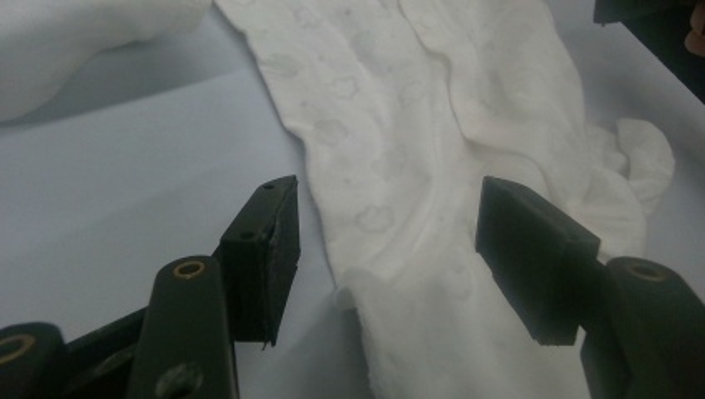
The distance from the camera to the point at column 338, row 59 comes out to 182 millimeters.
Comparing how far the point at column 152, row 147 and the garment near column 416, row 167 are from the camera, the nearer is the point at column 152, row 147.
Subtracting the depth of the point at column 207, row 103 from that of the point at column 464, row 172 gives 37 millimeters.
Relative to the camera, the point at column 258, row 20 sits at a depth of 171 millimeters.
The estimated depth of the point at column 123, row 45 from the camera is 139 millimeters.
